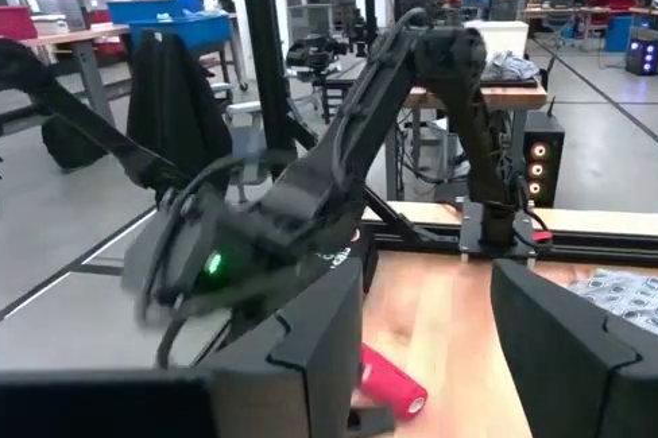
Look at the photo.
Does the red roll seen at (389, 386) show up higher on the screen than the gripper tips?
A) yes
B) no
B)
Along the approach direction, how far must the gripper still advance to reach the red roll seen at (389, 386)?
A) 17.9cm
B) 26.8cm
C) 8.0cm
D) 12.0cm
B)
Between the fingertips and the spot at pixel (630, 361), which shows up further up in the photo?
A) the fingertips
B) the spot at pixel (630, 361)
A)
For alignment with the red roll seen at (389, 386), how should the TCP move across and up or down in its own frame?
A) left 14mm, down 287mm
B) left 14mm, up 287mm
A)
